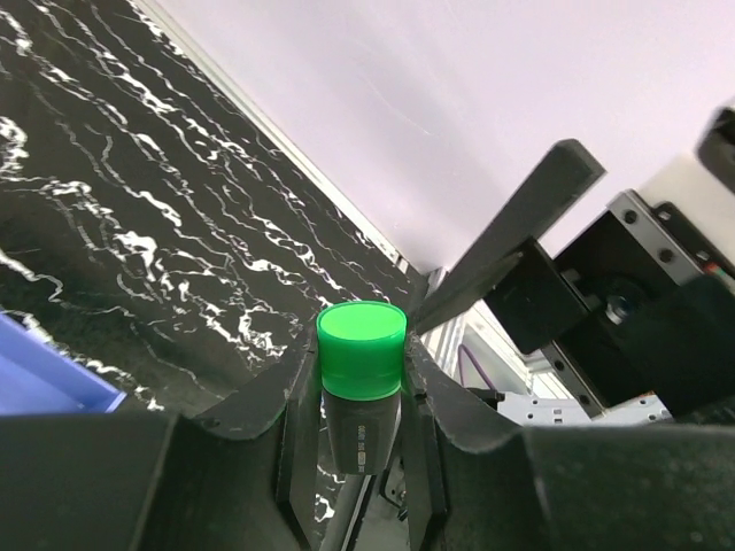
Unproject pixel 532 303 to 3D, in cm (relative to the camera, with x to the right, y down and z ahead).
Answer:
(8.1, 1.2, 22.3)

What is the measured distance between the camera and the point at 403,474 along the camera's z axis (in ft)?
0.308

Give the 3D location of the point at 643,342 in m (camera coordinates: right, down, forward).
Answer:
(0.113, 0.026, 0.182)

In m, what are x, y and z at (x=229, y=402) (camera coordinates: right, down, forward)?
(-0.026, 0.023, 0.084)

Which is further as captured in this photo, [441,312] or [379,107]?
[379,107]

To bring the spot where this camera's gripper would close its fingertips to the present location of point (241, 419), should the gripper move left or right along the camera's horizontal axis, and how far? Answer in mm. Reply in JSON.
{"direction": "left", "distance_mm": 20}

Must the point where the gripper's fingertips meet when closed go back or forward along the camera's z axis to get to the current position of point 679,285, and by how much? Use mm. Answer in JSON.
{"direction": "forward", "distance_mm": 21}

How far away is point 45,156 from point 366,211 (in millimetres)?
479

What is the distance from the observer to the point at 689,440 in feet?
0.109

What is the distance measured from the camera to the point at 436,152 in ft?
2.205

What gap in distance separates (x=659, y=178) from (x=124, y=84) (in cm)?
55.3

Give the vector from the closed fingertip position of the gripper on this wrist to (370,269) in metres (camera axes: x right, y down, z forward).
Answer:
(0.004, -0.036, 0.544)

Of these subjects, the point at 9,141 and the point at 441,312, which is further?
the point at 9,141

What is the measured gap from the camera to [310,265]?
0.614m

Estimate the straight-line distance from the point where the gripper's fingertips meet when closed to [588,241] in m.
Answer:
0.123

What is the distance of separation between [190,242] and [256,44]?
326 mm

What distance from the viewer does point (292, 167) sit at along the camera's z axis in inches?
25.69

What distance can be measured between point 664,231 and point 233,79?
2.177 feet

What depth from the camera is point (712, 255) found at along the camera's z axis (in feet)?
0.540

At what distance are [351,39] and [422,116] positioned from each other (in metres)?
0.139

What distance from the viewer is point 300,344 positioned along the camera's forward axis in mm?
125

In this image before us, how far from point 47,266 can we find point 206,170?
0.214 meters

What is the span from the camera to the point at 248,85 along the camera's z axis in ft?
2.251

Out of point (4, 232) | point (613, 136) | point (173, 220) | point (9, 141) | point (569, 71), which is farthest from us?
point (613, 136)

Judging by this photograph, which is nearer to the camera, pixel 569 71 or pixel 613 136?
pixel 569 71

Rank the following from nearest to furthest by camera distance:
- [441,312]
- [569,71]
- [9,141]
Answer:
[441,312]
[9,141]
[569,71]

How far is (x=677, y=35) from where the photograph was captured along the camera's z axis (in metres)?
0.481
